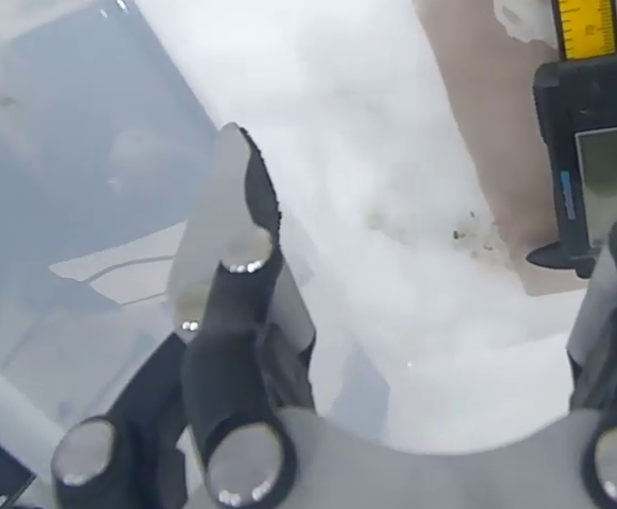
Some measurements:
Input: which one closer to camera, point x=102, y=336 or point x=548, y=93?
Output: Point x=548, y=93
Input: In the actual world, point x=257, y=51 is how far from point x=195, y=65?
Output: 2.3 centimetres
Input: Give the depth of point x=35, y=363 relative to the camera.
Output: 13.8 centimetres
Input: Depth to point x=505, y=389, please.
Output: 22.2 centimetres
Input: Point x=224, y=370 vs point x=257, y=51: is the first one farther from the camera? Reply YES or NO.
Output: NO
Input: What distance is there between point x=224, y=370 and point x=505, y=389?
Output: 17.6 centimetres
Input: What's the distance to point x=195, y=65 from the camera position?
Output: 16.9 centimetres
